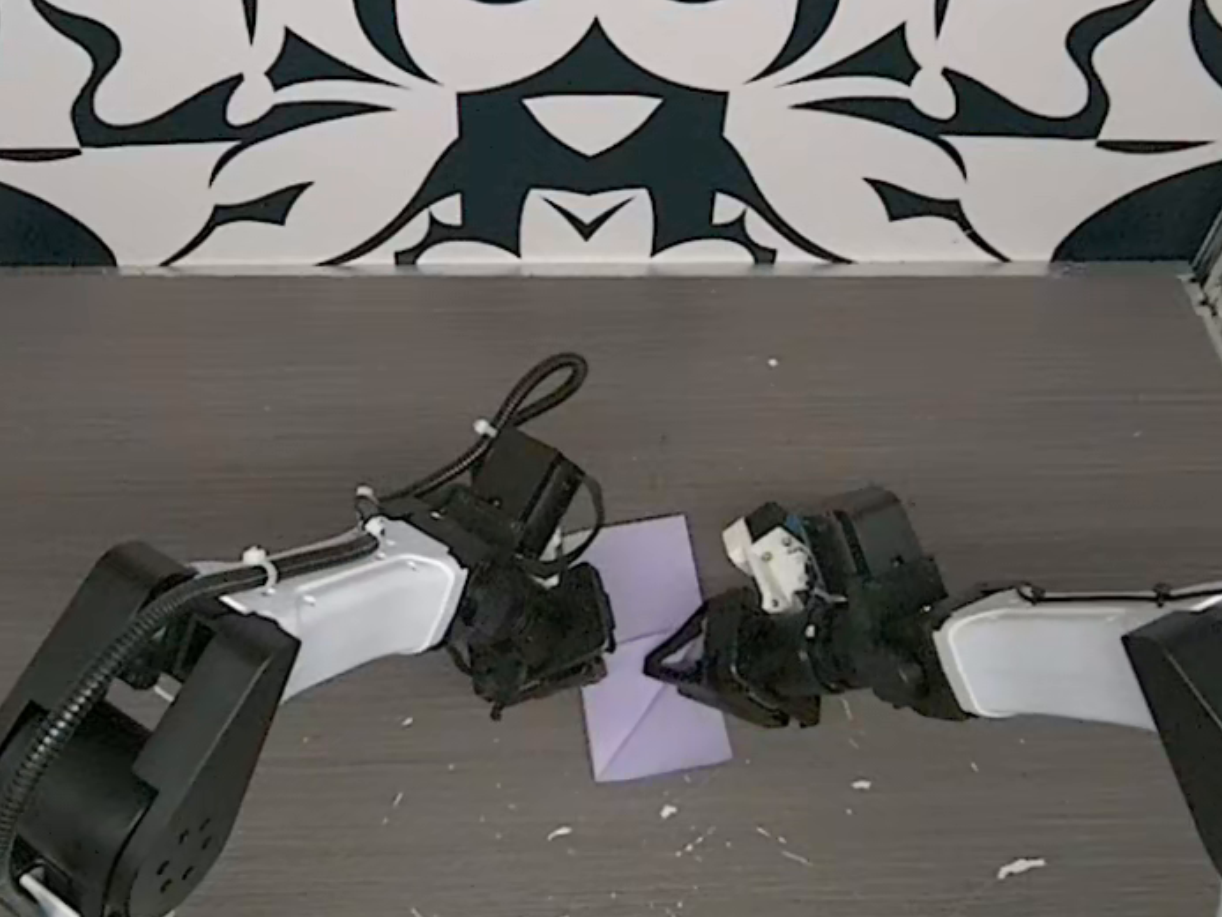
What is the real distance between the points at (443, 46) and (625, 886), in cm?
67.1
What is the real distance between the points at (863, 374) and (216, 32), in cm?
63.6
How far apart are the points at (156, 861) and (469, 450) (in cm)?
35.3
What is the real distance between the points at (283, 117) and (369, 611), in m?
0.642
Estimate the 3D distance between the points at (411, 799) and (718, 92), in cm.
63.8
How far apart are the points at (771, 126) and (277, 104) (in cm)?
43.0
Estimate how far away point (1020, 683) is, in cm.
68.0
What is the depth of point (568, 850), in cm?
89.7
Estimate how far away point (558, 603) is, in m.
0.875
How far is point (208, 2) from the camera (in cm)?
107.4
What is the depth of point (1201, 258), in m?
1.291
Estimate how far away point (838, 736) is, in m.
0.952
